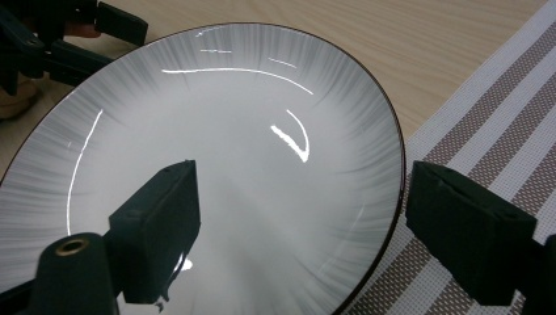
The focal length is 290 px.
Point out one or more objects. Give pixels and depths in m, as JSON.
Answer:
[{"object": "placemat", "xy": [497, 112], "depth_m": 0.177}, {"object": "plate", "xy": [217, 143], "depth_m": 0.180}]

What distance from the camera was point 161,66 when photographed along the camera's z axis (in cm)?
18.5

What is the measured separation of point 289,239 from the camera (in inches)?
5.78

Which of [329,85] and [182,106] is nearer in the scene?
[329,85]

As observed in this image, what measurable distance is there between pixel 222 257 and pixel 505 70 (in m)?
0.222

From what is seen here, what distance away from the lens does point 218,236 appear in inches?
6.02

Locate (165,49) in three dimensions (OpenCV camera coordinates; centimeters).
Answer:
(-7.1, -6.9, 18.2)

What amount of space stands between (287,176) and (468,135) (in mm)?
112

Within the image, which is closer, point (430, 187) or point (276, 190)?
point (430, 187)

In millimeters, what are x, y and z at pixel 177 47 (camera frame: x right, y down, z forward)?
(-64, -70, 183)

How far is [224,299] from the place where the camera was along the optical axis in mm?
136

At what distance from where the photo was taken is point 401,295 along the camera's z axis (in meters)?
0.129

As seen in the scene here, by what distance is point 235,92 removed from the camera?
190 mm

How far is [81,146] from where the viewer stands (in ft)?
0.574

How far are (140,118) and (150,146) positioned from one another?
2.0 centimetres

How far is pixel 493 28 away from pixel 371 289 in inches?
8.76

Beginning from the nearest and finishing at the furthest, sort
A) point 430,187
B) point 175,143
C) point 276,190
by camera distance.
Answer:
point 430,187
point 276,190
point 175,143

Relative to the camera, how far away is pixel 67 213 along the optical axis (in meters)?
0.163
